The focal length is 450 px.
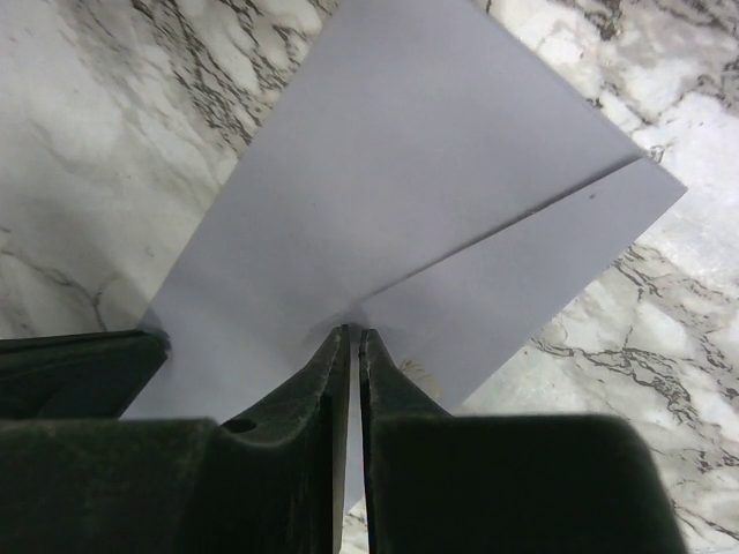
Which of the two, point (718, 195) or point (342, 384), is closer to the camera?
point (342, 384)

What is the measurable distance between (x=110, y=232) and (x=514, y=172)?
141 mm

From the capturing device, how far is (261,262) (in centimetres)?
15.7

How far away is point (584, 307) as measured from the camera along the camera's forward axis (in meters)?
0.145

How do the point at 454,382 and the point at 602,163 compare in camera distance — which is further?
the point at 454,382

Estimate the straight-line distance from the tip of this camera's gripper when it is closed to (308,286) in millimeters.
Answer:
25

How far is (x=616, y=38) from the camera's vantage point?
0.123m

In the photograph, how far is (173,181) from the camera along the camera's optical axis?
0.153 m

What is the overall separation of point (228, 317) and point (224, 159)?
0.056 meters

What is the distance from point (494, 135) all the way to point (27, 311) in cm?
18.7

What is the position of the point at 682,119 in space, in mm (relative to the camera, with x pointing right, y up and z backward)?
(88, 45, -126)

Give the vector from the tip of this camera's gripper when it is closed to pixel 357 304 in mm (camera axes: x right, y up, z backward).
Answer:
(0, 11, -7)

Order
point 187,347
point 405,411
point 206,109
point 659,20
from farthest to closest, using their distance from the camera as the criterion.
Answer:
point 187,347, point 206,109, point 659,20, point 405,411

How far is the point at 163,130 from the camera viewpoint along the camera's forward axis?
0.487 feet

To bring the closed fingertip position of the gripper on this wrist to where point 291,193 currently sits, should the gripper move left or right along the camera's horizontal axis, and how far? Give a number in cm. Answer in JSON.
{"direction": "left", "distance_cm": 2.1}

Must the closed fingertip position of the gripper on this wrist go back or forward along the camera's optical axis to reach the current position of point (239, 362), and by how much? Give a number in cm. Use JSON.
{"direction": "forward", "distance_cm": 2.1}

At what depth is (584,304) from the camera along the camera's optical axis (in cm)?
14.5

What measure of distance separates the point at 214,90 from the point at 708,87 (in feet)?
0.473

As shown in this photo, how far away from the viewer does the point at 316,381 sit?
98 millimetres

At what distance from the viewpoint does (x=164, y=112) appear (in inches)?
5.77

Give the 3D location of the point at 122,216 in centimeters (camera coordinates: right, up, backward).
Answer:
(-8.9, 2.3, -16.0)

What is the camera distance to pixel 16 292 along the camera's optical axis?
0.176 meters

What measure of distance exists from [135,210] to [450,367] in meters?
0.124

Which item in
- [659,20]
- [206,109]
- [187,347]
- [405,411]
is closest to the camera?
[405,411]

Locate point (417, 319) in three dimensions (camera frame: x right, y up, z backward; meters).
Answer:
(0.015, -0.013, -0.155)

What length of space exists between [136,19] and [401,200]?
10.0 cm
